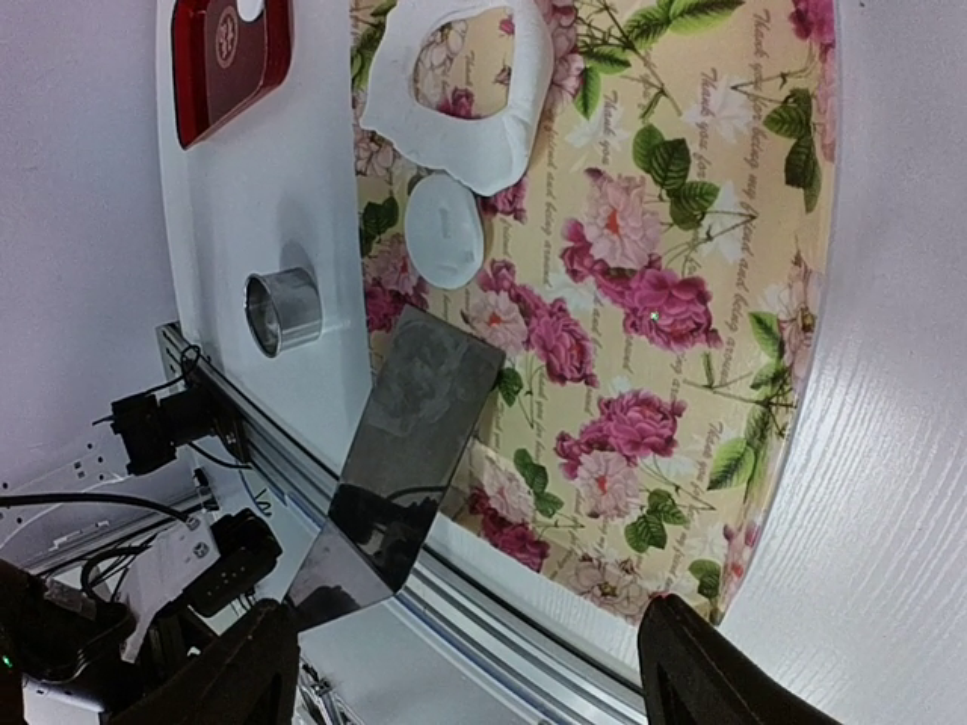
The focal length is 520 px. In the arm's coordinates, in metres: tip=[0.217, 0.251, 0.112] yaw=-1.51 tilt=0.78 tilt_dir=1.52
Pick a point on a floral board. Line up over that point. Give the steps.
Floral board: pixel (650, 280)
Where the gripper would land: (704, 422)
Offset right in the picture ≈ -0.027 m
Offset up in the picture ≈ 0.047 m
Picture right, in the arm's axes = (cos(yaw), sin(yaw)) = (cos(-1.51), sin(-1.51)) = (0.061, -0.998)
Picture up, in the arm's axes = (-sin(yaw), cos(yaw)) = (0.998, 0.061)
Move = offset right * picture right + offset up * picture up = -0.027 * (0.061, -0.998) + 0.047 * (0.998, 0.061) = (0.045, 0.030) m
Goal = tip + move = (0.217, 0.251) + (0.045, 0.030) = (0.262, 0.281) m
Distance to move = sqrt(0.045^2 + 0.030^2) = 0.054 m
Lined up to begin with (within 0.02 m)? 0.054 >= 0.02, so no
